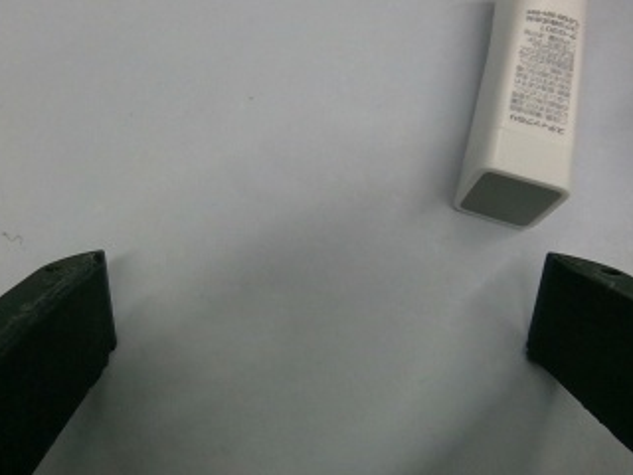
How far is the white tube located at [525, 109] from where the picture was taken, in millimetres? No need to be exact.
106 mm
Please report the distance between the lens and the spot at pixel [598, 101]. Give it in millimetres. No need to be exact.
137 mm
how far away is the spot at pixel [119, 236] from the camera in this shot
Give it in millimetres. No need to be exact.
109 mm
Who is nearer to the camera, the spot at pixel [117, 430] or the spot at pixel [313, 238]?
The spot at pixel [117, 430]
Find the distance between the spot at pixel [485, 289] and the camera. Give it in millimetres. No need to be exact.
109 mm
